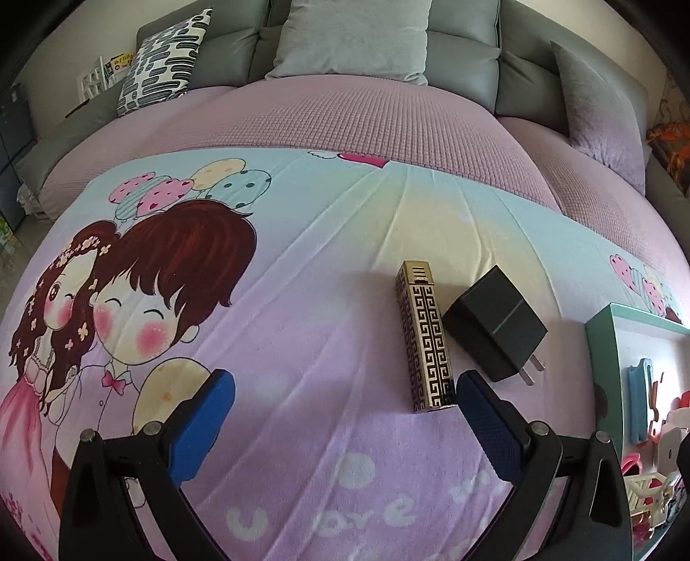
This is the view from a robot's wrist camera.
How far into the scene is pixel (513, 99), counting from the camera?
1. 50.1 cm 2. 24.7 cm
1.
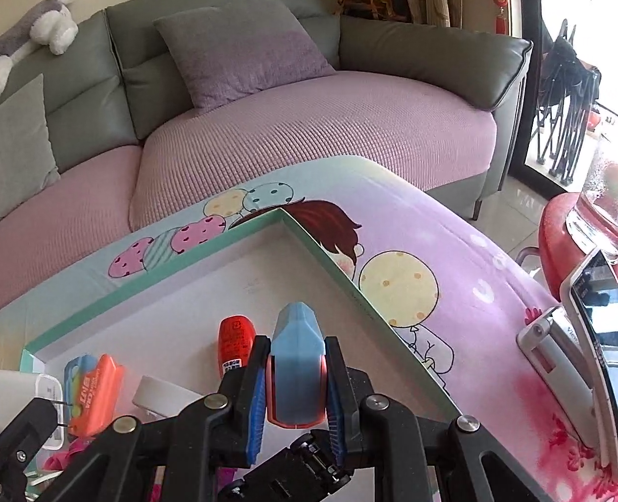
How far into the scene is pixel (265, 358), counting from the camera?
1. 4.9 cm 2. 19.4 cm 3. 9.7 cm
3.
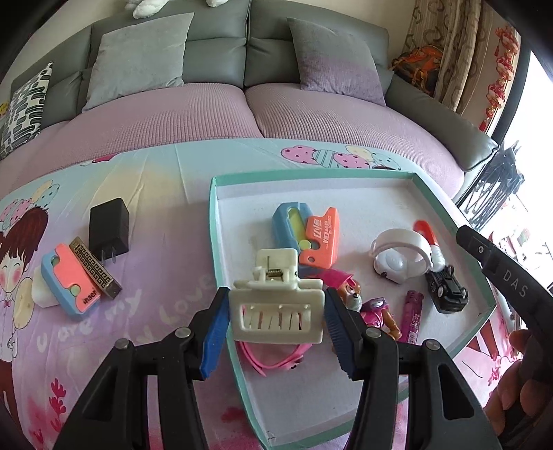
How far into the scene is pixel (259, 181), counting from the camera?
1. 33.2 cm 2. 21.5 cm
2.
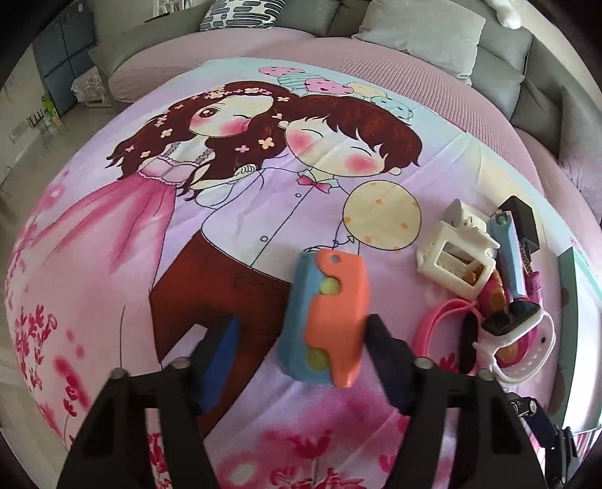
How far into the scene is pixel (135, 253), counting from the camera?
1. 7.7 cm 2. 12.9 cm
2.
